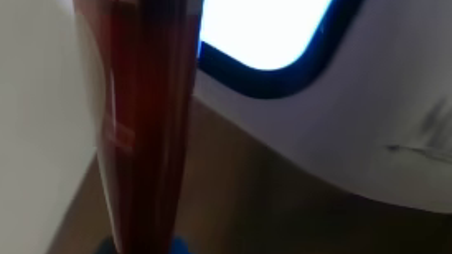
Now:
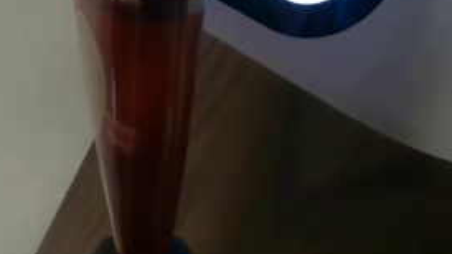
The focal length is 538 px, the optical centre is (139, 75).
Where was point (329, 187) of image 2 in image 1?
[300, 214]
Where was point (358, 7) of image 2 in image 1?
[308, 72]
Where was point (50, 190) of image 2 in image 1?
[46, 210]
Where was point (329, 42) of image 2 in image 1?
[285, 103]
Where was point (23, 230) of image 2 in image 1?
[21, 247]
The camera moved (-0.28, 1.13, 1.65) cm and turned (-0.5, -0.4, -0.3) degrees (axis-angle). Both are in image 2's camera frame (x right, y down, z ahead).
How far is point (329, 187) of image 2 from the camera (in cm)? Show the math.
Match in image 1: (300, 214)
Lens distortion: small
Without the rotation = (300, 214) rotated by (0.5, 0.4, 0.3) degrees = (303, 210)
Disparity in x = 303 - 329 = -26 px
Pixels from centre = 303 - 139 = 164 px
Depth = (focal length · move right - pixels from centre · move ahead) / disparity = (538 · (-0.28) - 164 · 1.65) / (-26) = (-150.64 - 270.6) / (-26) = -421.24 / (-26) = 16.2 cm
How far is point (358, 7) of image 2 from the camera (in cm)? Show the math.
Match in image 1: (308, 72)
Lens distortion: small
Without the rotation = (308, 72) rotated by (0.5, 0.4, 0.3) degrees = (312, 68)
Disparity in y = 68 - 7 = 61 px
Pixels from centre = 68 - 75 = -7 px
Depth = (focal length · move down - pixels from centre · move ahead) / disparity = (538 · 1.13 - (-7) · 1.65) / 61 = (607.94 - (-11.55)) / 61 = 619.49 / 61 = 10.2 cm
